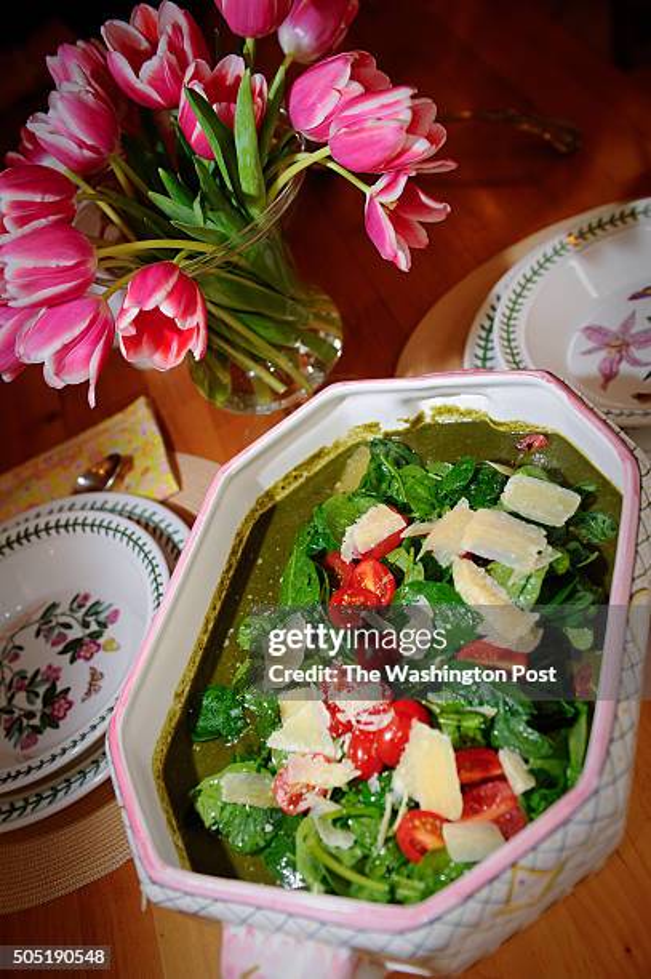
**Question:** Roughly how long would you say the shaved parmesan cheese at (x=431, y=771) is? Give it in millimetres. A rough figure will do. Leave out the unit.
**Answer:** 54

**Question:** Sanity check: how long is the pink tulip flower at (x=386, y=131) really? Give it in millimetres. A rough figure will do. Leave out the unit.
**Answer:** 68

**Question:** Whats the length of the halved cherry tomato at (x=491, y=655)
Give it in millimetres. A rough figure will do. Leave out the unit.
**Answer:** 39

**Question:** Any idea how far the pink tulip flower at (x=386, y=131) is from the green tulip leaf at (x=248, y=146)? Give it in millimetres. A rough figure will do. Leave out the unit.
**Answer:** 106

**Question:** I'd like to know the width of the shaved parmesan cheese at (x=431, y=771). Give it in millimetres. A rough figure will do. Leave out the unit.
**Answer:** 35

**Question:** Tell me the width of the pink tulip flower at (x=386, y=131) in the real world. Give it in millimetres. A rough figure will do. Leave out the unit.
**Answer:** 48

